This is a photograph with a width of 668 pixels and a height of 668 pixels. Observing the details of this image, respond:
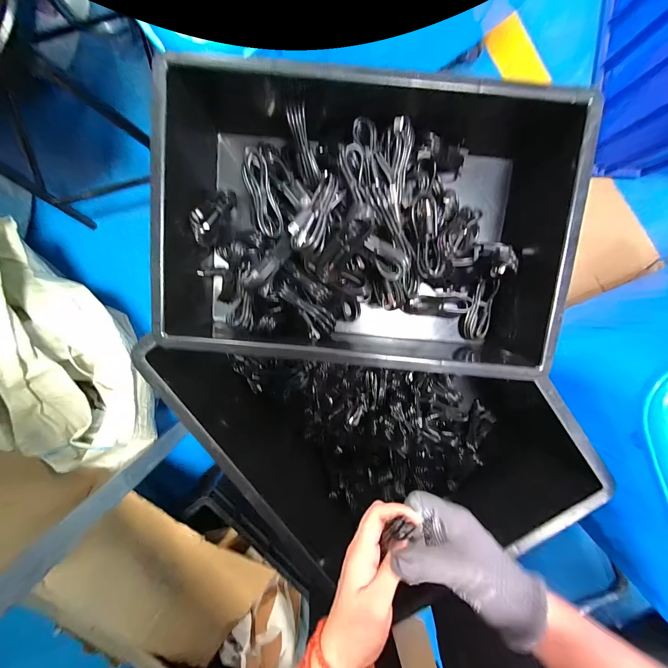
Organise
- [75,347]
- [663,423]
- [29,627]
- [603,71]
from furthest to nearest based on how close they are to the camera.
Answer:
[29,627], [603,71], [75,347], [663,423]

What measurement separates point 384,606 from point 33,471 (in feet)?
2.364

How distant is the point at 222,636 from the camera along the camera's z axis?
70.0 centimetres

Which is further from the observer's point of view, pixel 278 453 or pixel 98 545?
pixel 98 545

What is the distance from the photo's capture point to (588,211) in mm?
829

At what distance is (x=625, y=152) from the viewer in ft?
2.397

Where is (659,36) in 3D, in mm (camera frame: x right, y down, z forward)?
(694, -634, 624)

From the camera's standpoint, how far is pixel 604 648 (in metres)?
0.227

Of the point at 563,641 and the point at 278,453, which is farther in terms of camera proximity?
the point at 278,453

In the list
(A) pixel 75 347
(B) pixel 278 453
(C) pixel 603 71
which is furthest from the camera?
(C) pixel 603 71

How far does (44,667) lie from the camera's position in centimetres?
129.1

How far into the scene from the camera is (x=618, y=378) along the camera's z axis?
0.423m

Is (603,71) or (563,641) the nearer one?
(563,641)

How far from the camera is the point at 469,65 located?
74.2cm

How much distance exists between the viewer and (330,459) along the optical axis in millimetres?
578

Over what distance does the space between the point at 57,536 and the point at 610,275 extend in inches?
52.00

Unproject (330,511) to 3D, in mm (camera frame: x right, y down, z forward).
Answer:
(-7, 333, 549)

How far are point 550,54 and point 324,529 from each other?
1.283 m

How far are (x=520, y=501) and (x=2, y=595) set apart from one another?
2.284 feet

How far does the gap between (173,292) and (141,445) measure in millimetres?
576

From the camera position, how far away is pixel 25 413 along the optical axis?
1.860ft

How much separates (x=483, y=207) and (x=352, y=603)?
15.95 inches

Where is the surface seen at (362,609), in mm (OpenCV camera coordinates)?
(23, 217, 231)
